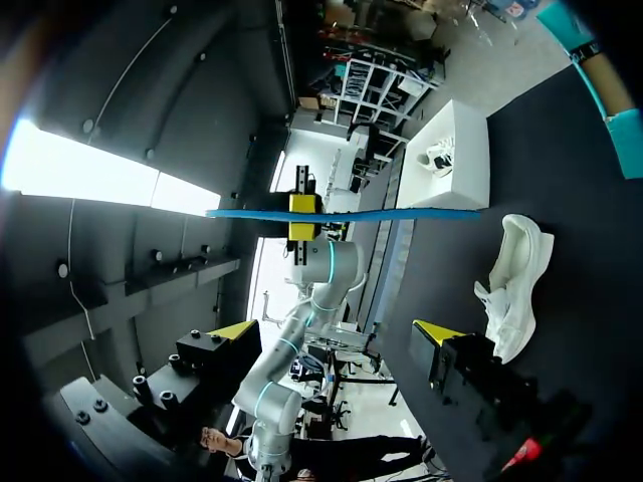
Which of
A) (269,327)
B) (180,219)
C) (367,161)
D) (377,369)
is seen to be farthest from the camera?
(269,327)

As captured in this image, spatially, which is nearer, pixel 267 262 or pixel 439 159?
pixel 439 159

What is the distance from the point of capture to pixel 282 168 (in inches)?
188.95

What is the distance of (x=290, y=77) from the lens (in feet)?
11.08

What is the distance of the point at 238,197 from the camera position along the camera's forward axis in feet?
15.27

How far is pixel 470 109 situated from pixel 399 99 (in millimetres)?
4019

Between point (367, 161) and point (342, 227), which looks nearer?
point (367, 161)

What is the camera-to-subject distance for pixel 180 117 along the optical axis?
183.5 centimetres

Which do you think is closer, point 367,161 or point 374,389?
point 374,389

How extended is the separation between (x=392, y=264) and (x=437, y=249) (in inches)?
17.05

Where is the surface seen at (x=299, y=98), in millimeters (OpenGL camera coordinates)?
(-825, 3333, -3843)

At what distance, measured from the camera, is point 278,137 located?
15.225ft

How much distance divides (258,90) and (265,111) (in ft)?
2.98

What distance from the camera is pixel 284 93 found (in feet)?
12.04

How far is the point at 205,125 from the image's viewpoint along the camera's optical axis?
2.47 m

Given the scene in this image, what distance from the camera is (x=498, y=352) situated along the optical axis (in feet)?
0.84

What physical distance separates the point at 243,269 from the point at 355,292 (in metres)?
3.88

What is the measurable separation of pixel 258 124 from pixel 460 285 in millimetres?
5526

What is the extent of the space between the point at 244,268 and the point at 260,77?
432.0 centimetres

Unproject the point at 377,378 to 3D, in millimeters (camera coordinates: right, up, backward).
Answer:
(598, -1930, -2640)

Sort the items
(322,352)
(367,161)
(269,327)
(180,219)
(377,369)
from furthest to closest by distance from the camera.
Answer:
(269,327)
(367,161)
(180,219)
(322,352)
(377,369)

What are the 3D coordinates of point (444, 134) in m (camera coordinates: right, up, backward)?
(0.374, 0.392, -0.585)

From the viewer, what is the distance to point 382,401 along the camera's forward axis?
216.2cm
